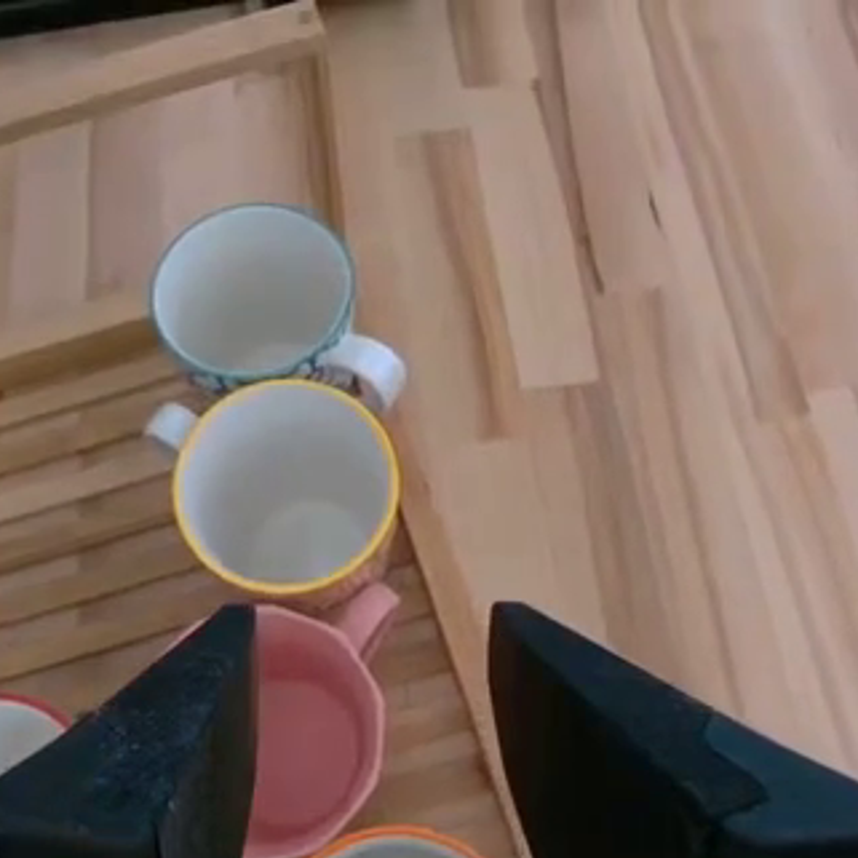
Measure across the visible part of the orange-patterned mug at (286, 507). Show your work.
Physical size ≈ 9.1 cm
Edge pixels: (259, 386), (310, 610)
Apparent size = sqrt((310 - 259)^2 + (610 - 386)^2) = 230 px
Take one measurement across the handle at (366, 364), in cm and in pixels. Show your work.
Physical size ≈ 3.2 cm
Edge pixels: (341, 341), (399, 393)
Apparent size = sqrt((399 - 341)^2 + (393 - 341)^2) = 78 px
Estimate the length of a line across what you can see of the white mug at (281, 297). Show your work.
Physical size ≈ 7.6 cm
Edge pixels: (274, 378), (290, 208)
Apparent size = sqrt((290 - 274)^2 + (378 - 208)^2) = 171 px
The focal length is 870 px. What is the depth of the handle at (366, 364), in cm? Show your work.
Distance = focal length * physical size / apparent size = 870 * 3.2 / 78 = 35.7 cm
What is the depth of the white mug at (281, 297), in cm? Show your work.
Distance = focal length * physical size / apparent size = 870 * 7.6 / 171 = 38.7 cm
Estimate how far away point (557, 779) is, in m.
0.085
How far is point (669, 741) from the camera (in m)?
0.069
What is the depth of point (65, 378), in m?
0.479
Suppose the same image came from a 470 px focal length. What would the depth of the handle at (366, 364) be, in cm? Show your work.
Distance = focal length * physical size / apparent size = 470 * 3.2 / 78 = 19.3 cm
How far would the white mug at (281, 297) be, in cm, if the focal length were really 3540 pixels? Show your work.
Distance = focal length * physical size / apparent size = 3540 * 7.6 / 171 = 157.3 cm
